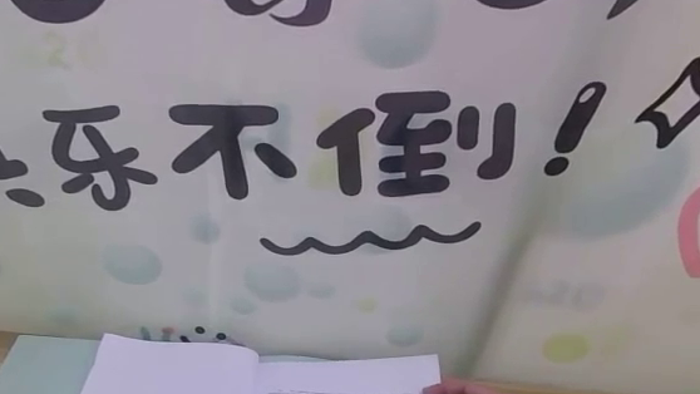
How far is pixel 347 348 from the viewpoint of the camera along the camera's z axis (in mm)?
664

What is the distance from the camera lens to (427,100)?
0.500 metres

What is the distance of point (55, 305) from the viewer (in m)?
0.638

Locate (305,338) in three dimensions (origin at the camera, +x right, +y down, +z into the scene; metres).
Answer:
(-0.049, 0.174, 0.657)

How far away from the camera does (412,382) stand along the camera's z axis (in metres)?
0.627

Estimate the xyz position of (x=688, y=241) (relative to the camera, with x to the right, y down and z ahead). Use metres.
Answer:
(0.310, 0.050, 0.608)

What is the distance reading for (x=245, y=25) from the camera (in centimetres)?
47.3

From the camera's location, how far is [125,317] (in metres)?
0.653

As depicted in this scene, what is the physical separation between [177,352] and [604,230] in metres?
0.460

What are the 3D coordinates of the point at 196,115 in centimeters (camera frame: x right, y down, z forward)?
(-13.1, -7.6, 51.8)

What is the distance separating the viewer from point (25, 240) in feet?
1.894

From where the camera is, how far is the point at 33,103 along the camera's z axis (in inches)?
19.39

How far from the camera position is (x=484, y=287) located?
620 millimetres

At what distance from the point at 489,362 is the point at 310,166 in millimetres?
341
